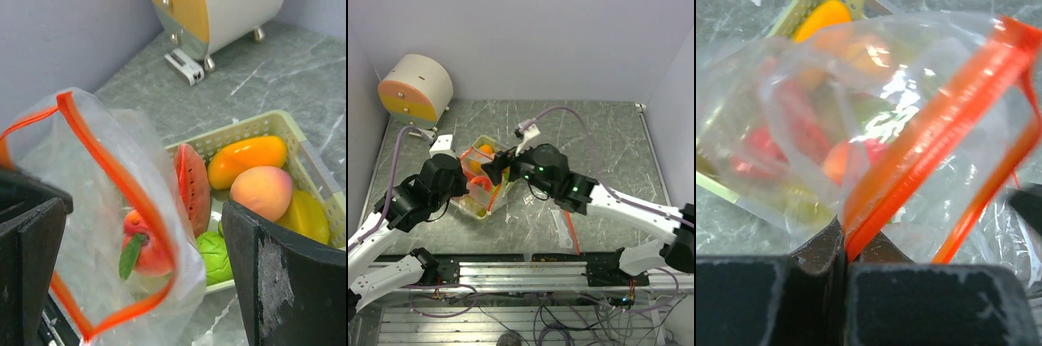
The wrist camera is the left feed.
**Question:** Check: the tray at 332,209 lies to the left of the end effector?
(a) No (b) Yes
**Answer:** a

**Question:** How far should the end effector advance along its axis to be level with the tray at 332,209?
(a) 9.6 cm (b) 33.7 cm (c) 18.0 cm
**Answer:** a

